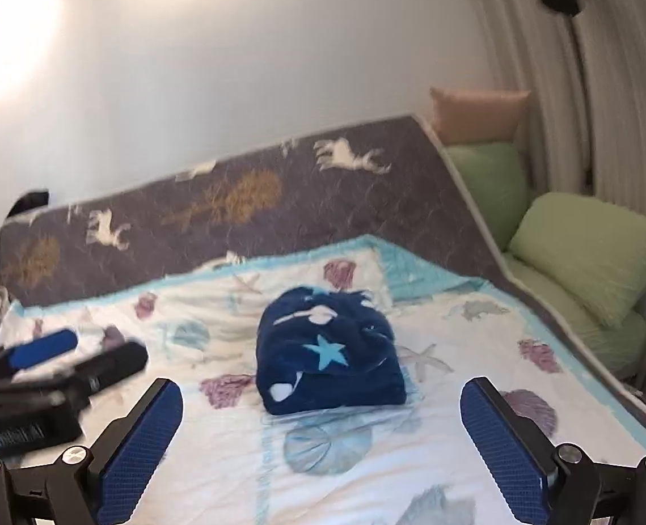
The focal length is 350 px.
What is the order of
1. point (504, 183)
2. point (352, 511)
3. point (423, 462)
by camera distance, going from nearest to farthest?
point (352, 511) → point (423, 462) → point (504, 183)

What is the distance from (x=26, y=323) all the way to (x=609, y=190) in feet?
6.621

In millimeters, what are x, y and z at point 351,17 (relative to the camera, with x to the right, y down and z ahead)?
(116, -1021, 1192)

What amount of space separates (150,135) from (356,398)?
133.4 cm

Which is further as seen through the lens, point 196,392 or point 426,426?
point 196,392

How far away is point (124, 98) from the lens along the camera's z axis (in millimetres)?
1202

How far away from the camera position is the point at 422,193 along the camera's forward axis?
1038 mm

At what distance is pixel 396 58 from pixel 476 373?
1.272m

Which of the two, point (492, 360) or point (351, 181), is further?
point (351, 181)

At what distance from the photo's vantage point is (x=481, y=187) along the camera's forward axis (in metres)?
1.081

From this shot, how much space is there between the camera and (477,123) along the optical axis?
1111 millimetres

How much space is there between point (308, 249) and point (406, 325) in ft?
1.417

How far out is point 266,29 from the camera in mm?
1189

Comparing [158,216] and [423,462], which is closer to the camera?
[423,462]

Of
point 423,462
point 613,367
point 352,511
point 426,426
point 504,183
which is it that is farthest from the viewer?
point 504,183

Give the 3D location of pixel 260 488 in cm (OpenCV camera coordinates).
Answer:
(-6.1, 21.6, 28.3)

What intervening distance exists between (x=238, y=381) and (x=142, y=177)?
45.88 inches

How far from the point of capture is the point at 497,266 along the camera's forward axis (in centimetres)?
86.9

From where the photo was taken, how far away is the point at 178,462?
1.037 feet

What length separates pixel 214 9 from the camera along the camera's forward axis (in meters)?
1.143

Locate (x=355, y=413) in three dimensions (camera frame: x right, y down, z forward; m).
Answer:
(0.039, 0.180, 0.390)

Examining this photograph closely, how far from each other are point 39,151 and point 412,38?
5.734 feet

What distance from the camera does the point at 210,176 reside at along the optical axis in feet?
4.055
